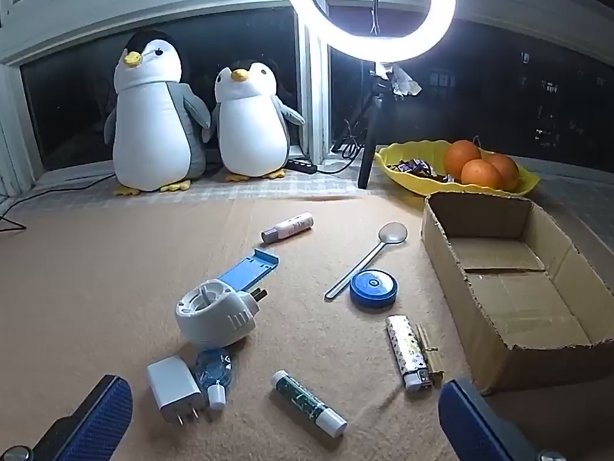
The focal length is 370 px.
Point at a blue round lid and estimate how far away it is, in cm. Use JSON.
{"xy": [372, 286], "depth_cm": 36.3}
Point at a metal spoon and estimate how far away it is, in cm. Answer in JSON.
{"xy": [392, 233], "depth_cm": 44.9}
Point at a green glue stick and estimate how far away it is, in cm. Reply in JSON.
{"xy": [323, 417], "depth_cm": 24.9}
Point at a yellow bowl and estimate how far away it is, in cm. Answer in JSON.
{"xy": [431, 152], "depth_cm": 62.5}
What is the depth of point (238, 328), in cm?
30.6
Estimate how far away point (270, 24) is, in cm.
56.1
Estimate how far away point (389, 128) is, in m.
0.688
